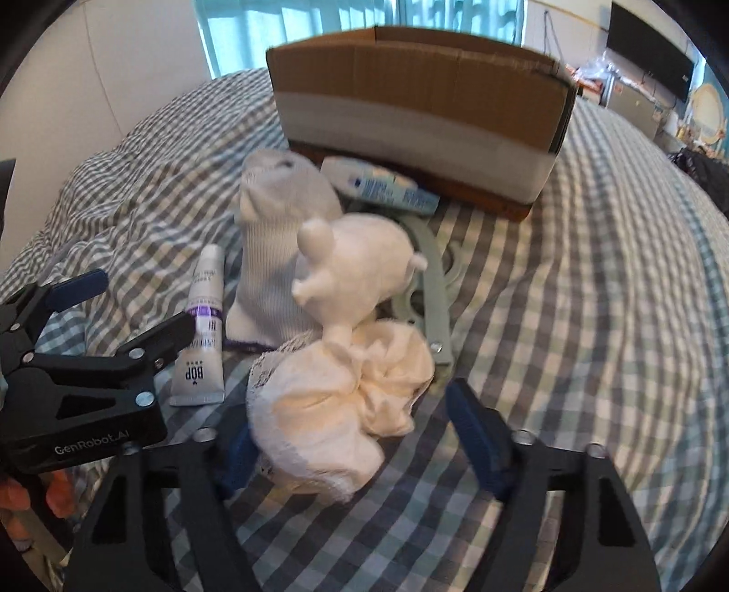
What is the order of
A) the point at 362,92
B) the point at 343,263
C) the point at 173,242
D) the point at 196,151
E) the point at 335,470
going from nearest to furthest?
the point at 335,470, the point at 343,263, the point at 362,92, the point at 173,242, the point at 196,151

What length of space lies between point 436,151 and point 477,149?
1.09 inches

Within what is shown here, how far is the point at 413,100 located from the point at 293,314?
0.467 ft

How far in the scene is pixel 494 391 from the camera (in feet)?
0.401

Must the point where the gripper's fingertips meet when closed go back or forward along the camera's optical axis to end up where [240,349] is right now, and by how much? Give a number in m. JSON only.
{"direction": "forward", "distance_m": 0.021}

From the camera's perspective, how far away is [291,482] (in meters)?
0.085

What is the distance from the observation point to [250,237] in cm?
13.1

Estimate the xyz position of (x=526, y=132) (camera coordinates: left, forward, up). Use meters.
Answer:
(-0.092, 0.117, 0.098)

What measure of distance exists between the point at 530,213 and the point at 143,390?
0.823 feet

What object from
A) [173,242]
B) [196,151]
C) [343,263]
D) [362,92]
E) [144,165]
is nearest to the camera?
[343,263]

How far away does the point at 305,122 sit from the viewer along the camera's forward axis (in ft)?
0.617

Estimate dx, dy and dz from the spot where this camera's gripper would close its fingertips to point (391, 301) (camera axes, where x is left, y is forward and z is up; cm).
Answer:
(-1.4, 2.6, 3.9)

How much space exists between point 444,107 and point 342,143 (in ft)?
0.288

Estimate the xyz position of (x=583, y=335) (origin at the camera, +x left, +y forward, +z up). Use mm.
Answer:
(-122, 120, -16)

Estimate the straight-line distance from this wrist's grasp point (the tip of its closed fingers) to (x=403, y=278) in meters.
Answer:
0.053

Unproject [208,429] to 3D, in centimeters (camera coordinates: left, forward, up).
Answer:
(4.8, 7.1, -3.8)

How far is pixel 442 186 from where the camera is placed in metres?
0.182

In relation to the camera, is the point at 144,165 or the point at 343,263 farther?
the point at 144,165

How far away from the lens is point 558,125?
0.334ft

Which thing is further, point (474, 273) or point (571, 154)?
point (571, 154)

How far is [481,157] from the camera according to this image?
0.147 m

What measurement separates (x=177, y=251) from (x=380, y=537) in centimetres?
24.4

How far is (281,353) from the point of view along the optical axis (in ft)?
0.344

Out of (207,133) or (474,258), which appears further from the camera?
(207,133)

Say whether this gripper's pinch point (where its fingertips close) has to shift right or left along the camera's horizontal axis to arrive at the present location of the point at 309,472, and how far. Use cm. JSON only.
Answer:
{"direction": "left", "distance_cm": 1.9}

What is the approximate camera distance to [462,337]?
14.2 centimetres

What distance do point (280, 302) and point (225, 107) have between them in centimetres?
46.7
